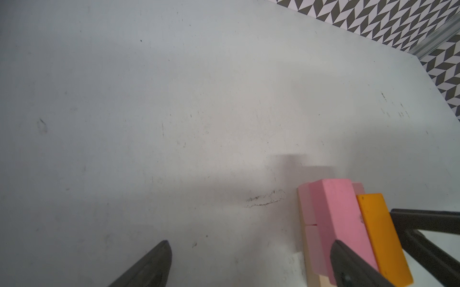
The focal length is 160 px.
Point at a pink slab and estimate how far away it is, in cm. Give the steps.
Position in the image: (336, 207)
Edges: (319, 234), (363, 222)
Apparent size = sqrt((363 - 319)^2 + (234 - 222)^2) = 46 px
Physical size ≈ 3.3 cm
Distance from the camera = focal length * physical size / apparent size = 160 * 3.3 / 46 = 11.5 cm
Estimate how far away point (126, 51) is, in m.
0.137
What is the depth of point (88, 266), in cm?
8.4
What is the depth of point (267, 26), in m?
0.240
